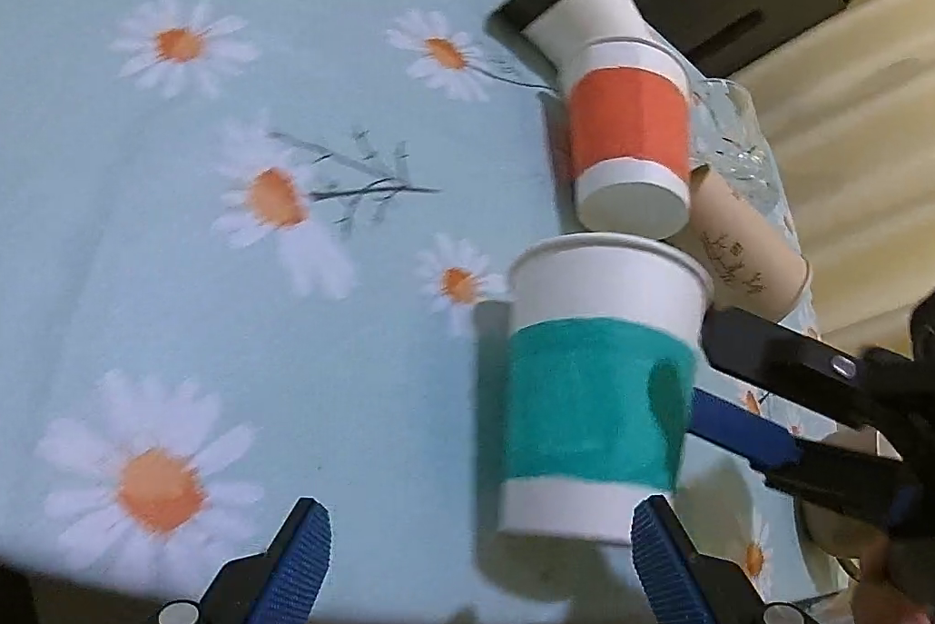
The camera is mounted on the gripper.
Question: If the camera may only move in a straight line, which of the orange-sleeved cup at [625, 88] or the teal-sleeved cup at [605, 310] is the shorter trip to bump?
Answer: The teal-sleeved cup.

Question: Which way does the brown paper cup at [756, 272] travel if it's shoved outward, away from the photo's middle, right or left?
Answer: Right.

Question: Were the brown paper cup at [756, 272] swapped with the teal-sleeved cup at [605, 310], would the brown paper cup at [756, 272] move toward the right side of the frame?
Answer: No.

Question: If the camera pans steadily, which direction, left or right, keeps the orange-sleeved cup at [625, 88] in view the longest?
Answer: Right.

Question: If I tell someone to run a cable straight from the camera to one object, which needs more cable, the teal-sleeved cup at [605, 310] or the brown paper cup at [756, 272]?
Answer: The brown paper cup.

